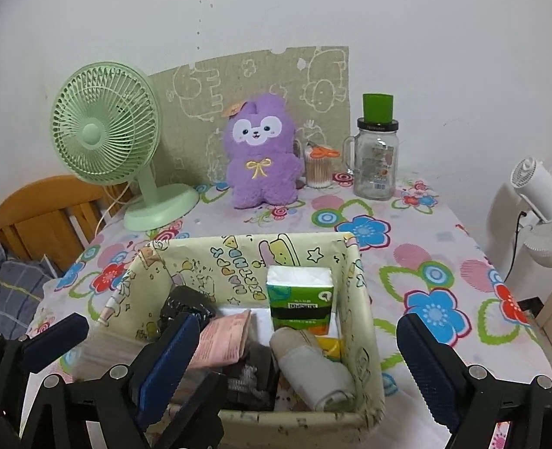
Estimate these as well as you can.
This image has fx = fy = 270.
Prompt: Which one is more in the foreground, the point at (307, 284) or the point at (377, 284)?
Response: Measured from the camera, the closer of the point at (307, 284) and the point at (377, 284) is the point at (307, 284).

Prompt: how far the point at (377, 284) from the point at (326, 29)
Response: The 3D distance between the point at (377, 284) and the point at (326, 29) comes to 0.482 metres.

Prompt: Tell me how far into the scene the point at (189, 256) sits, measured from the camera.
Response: Relative to the camera, the point at (189, 256) sits at a depth of 0.241 metres.

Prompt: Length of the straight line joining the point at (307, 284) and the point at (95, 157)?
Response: The distance from the point at (307, 284) to the point at (95, 157) is 0.383 metres.

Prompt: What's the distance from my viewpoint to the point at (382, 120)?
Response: The z-distance from the camera to the point at (382, 120) is 0.392 metres.

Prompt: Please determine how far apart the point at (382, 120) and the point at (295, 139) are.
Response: Between the point at (382, 120) and the point at (295, 139), the distance is 0.165 metres.

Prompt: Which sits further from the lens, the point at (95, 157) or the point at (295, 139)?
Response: For the point at (295, 139) versus the point at (95, 157), the deeper object is the point at (295, 139).

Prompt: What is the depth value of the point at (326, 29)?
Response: Looking through the camera, the point at (326, 29) is about 0.424 metres away.

